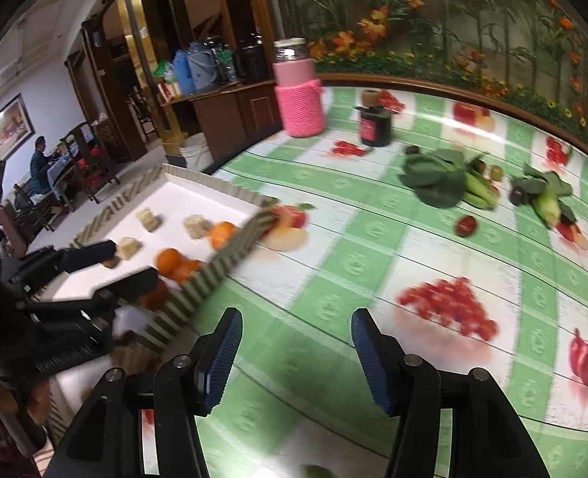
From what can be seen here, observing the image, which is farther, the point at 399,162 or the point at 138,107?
the point at 138,107

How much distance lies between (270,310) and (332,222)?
0.113 metres

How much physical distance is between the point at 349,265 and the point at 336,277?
17mm

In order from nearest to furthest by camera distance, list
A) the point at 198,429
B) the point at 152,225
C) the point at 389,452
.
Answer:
1. the point at 389,452
2. the point at 198,429
3. the point at 152,225

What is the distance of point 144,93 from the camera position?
5.411ft

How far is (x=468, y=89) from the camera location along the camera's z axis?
738 millimetres

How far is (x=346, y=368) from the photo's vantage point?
0.151m

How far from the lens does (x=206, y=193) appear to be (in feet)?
0.991

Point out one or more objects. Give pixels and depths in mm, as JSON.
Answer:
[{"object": "tray", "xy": [217, 270], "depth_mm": 209}]

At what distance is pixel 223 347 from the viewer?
84mm

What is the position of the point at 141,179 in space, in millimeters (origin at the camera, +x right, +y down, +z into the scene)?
(-228, -91, 312)

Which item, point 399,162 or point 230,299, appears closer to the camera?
point 230,299

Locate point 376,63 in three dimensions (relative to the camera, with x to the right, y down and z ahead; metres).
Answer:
(0.387, -0.844, 0.908)

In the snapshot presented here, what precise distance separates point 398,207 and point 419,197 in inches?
1.39

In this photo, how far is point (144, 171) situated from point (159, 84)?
142.6 cm

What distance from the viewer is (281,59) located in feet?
1.085

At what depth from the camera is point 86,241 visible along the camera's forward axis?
0.257 metres

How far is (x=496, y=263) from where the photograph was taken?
0.594 ft
